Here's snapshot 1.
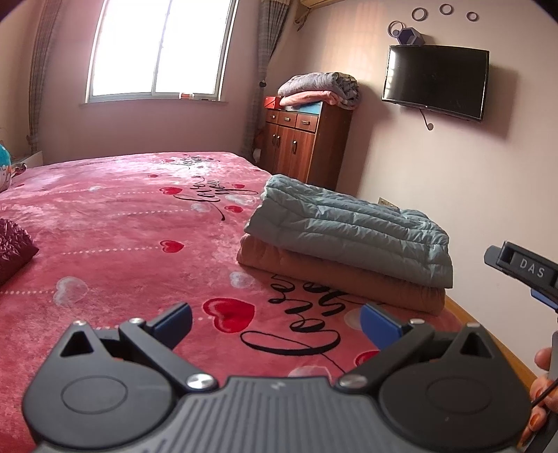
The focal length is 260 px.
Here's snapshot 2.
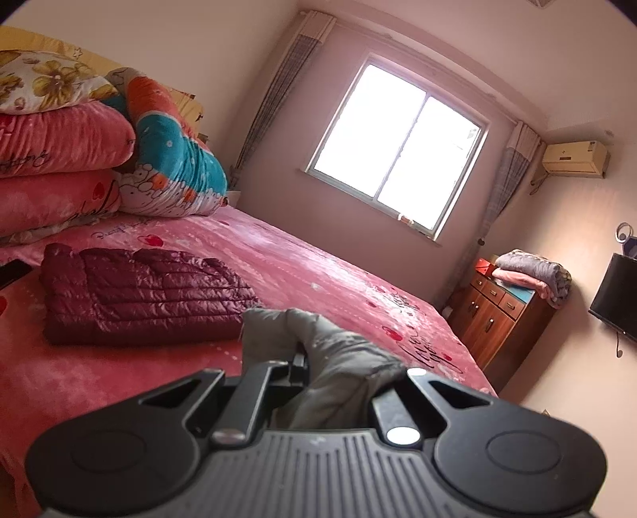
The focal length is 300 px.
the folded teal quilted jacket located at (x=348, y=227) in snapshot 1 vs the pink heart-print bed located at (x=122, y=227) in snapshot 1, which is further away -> the pink heart-print bed
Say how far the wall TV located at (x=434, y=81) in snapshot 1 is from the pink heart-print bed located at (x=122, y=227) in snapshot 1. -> ~1.530m
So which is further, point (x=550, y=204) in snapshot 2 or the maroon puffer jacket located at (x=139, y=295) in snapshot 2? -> point (x=550, y=204) in snapshot 2
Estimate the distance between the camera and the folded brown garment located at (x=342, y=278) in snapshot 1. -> ~0.479m
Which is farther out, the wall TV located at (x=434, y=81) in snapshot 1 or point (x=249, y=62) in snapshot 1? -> point (x=249, y=62) in snapshot 1
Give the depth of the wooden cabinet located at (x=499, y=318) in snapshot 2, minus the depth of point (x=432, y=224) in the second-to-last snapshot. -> 1.318m
